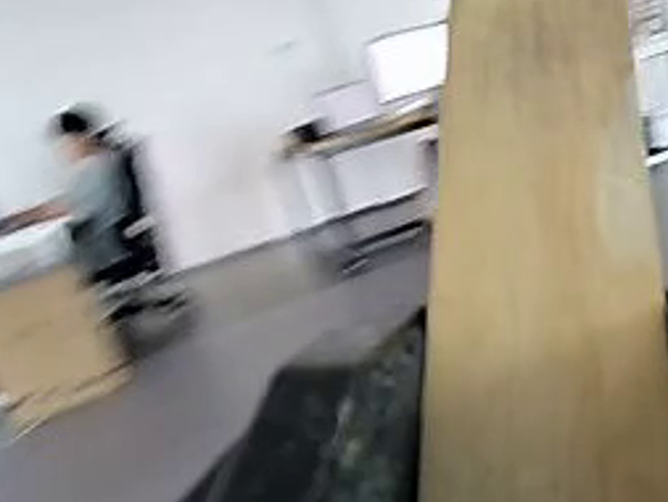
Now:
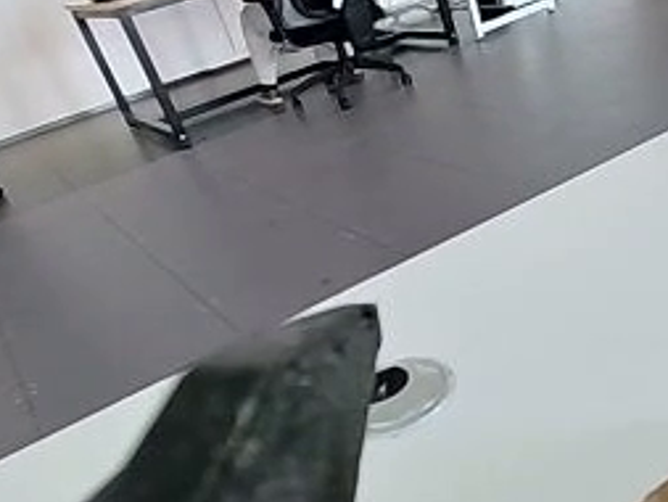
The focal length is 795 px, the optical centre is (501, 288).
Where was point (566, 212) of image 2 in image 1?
out of view
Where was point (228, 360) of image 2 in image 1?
on the gripper
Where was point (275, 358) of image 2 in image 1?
on the gripper
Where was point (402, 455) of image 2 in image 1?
out of view
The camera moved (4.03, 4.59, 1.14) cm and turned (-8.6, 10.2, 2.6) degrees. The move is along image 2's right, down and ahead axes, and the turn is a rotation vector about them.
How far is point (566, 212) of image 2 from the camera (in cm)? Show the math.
Same point in image 1: out of view, so can't triangulate
Estimated depth ~ 48.3 cm
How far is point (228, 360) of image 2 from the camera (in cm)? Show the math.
Same point in image 1: it moves with the camera, so can't triangulate
Estimated depth ~ 7.2 cm
